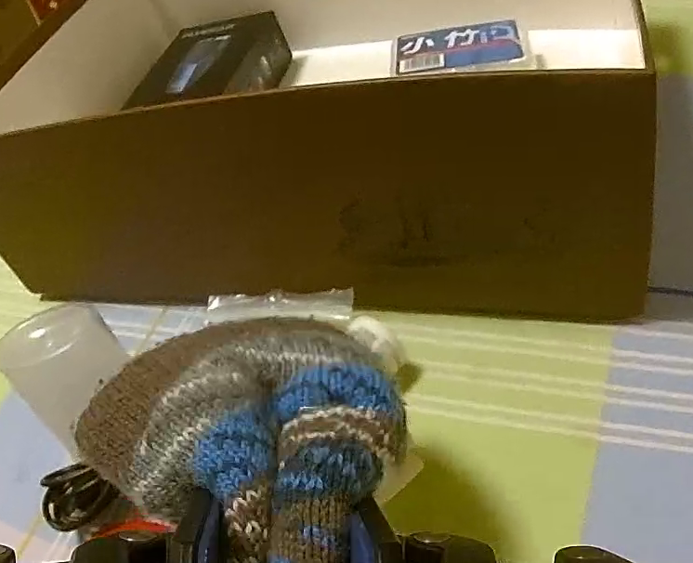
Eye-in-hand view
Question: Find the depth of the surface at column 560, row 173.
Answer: 23.2 centimeters.

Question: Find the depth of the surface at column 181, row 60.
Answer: 45.2 centimeters.

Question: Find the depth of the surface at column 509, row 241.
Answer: 26.3 centimeters.

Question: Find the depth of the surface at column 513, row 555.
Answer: 22.6 centimeters.

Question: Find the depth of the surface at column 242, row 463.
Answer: 12.4 centimeters.

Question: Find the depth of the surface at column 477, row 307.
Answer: 29.8 centimeters.

